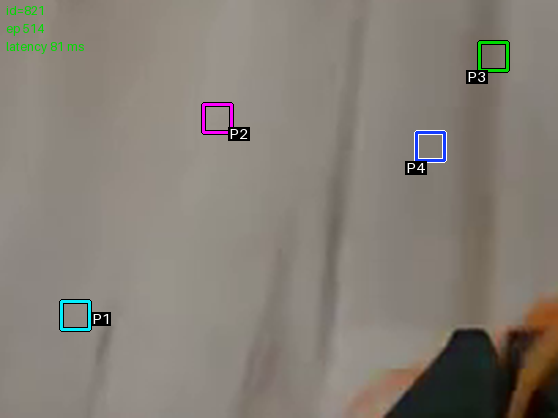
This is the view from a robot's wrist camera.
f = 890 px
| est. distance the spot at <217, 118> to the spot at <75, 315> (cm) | 6.7 |
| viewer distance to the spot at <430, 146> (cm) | 25.9 |
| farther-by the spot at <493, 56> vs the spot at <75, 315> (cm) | 4.1 |
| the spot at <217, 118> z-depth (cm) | 25.6 |
